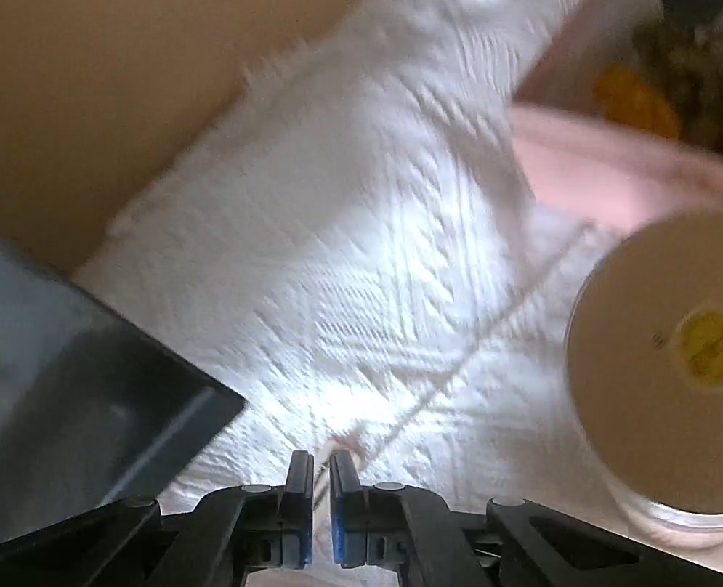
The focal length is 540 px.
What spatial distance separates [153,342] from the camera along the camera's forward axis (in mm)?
206

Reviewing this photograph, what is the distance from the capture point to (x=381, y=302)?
29.2 centimetres

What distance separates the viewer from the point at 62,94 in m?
0.26

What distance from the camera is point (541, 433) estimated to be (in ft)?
0.75

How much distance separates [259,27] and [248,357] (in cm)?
19.5

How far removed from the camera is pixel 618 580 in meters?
0.06

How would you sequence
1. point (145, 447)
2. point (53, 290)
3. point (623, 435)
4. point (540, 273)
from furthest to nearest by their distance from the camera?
1. point (540, 273)
2. point (145, 447)
3. point (53, 290)
4. point (623, 435)

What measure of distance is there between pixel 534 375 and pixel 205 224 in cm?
18.6

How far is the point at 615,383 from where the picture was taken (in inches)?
4.90

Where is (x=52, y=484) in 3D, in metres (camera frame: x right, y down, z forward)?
(-0.138, 0.085, 0.206)

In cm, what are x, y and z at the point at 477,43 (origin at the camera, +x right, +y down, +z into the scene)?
(7.8, -16.5, 32.6)

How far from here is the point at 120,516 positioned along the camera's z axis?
0.254ft

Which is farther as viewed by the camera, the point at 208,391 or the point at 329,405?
the point at 329,405

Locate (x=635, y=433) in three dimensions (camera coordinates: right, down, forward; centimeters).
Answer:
(6.6, 3.2, 11.5)

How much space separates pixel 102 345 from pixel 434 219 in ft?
0.60

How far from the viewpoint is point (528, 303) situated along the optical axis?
0.873ft

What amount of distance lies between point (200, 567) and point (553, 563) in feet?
0.17

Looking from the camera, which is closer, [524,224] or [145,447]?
[145,447]

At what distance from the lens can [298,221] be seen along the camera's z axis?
28.8 cm

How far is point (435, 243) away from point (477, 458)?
11.8 centimetres

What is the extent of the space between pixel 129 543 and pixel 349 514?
43 mm

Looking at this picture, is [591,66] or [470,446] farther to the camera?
[591,66]

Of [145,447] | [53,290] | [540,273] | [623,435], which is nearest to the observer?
[623,435]
